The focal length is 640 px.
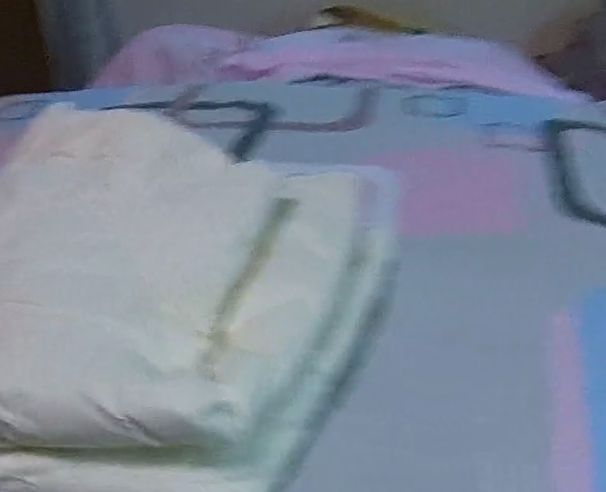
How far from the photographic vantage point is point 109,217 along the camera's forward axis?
35.1 centimetres

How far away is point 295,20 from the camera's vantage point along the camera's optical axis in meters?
1.988

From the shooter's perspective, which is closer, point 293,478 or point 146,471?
point 146,471

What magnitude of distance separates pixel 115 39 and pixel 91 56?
120 millimetres

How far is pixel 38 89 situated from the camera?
2106 mm

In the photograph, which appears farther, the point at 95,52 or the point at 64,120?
the point at 95,52

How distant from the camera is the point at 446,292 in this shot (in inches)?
16.59

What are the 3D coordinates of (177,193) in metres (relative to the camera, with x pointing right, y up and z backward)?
(-0.074, 0.032, -0.377)

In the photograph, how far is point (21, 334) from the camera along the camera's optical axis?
28.3cm

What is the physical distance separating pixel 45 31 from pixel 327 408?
2.032m

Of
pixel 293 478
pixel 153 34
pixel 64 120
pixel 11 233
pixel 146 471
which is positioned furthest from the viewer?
pixel 153 34

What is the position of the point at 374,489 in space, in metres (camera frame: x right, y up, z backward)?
(0.036, -0.114, -0.289)

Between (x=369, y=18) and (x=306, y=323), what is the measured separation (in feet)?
5.365

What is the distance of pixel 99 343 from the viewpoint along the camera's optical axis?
0.902 ft

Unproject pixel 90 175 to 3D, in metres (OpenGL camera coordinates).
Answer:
(-0.132, 0.047, -0.390)

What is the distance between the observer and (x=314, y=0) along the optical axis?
6.435 feet

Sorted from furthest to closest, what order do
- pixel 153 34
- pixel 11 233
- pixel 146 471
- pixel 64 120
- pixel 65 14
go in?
pixel 65 14
pixel 153 34
pixel 64 120
pixel 11 233
pixel 146 471

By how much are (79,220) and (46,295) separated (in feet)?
0.206

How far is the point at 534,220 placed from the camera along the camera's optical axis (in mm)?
503

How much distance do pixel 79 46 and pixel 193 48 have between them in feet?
2.849

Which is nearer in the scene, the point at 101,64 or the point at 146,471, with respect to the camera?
the point at 146,471

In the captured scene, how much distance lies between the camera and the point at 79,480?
0.249 meters

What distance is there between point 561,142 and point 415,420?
42.9cm
